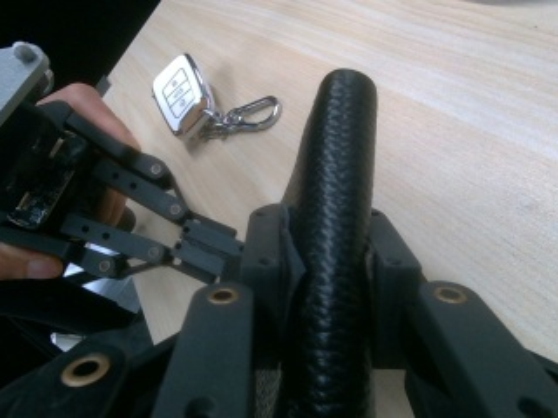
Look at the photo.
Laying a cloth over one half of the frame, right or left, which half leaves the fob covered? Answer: Left
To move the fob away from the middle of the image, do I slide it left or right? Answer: Left
